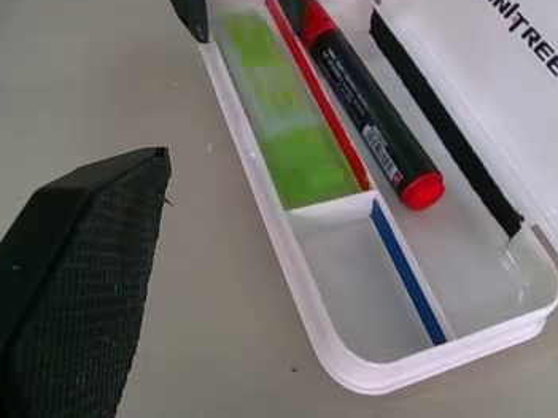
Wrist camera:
Should a person facing the camera turn left to look at the dark logo?
Yes.
If the robot shifts sideways to the camera's right, does it go toward or away from the dark logo?
Toward.
